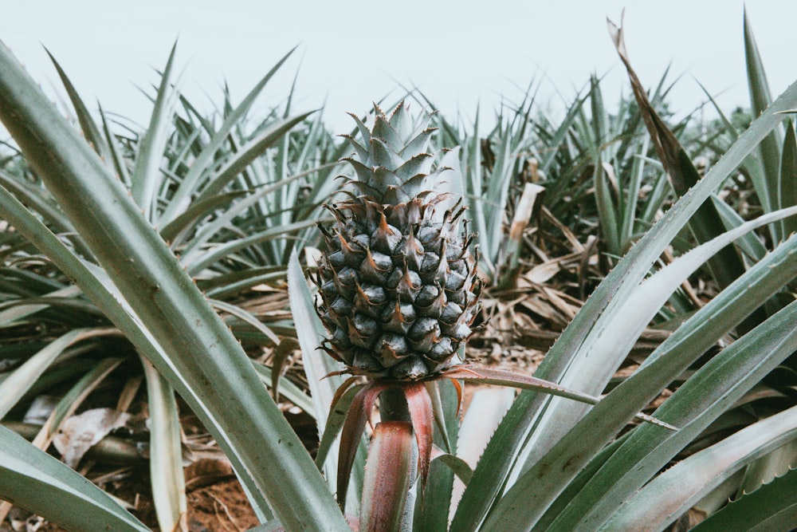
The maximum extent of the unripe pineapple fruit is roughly 218 millimeters.
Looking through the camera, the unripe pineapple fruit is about 513 millimeters away.
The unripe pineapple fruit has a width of 123 millimeters.
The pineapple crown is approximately 84 millimeters in width.
